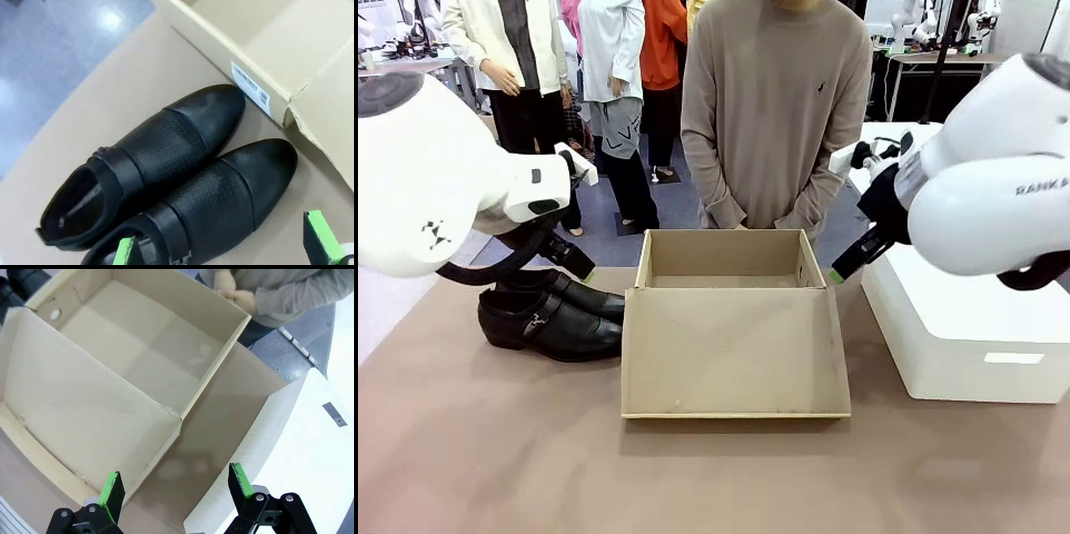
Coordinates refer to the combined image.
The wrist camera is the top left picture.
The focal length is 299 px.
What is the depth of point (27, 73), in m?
1.555
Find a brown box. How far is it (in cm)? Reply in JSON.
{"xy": [211, 35], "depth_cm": 25.3}
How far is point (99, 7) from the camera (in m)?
1.497
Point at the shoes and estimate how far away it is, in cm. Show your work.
Pixel: (172, 171)
Opposite edges: (122, 138), (161, 194)
Size in the image = √((161 - 122)² + (194 - 138)²) = 68 px
Physical size ≈ 7.3 cm
Distance = focal length × physical size / size in the image = 299 × 7.3 / 68 = 32.1 cm
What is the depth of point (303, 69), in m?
0.335
